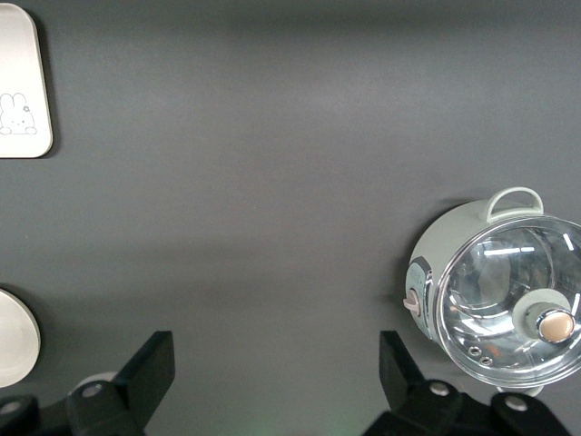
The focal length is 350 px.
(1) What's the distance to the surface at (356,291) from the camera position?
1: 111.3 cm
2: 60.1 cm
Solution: 2
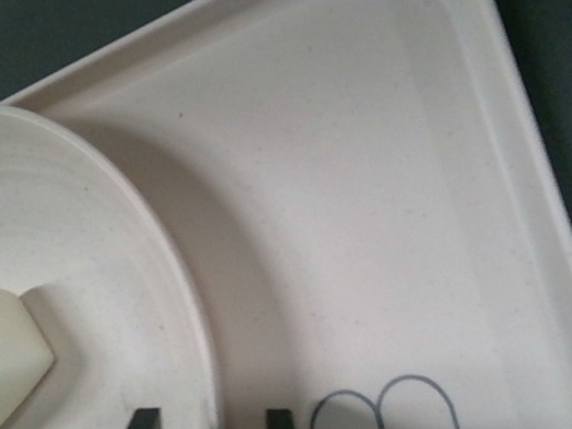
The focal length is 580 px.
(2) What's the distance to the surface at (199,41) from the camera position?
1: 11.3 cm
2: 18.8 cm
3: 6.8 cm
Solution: 2
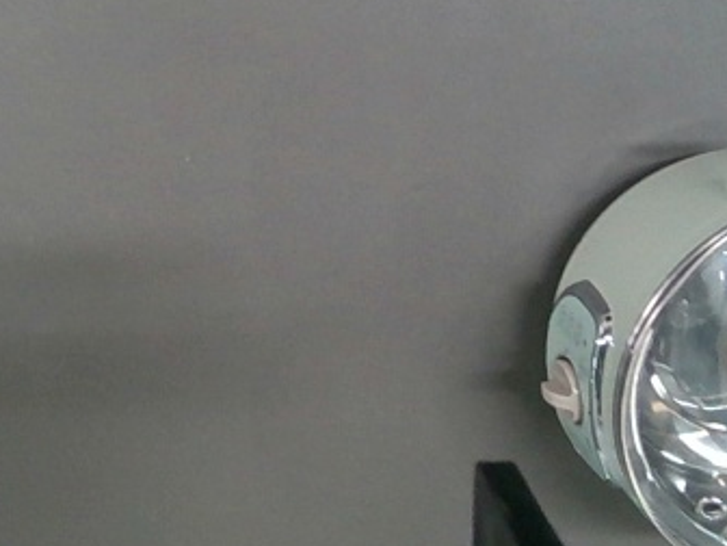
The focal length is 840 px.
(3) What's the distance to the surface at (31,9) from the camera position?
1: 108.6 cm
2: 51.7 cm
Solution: 2
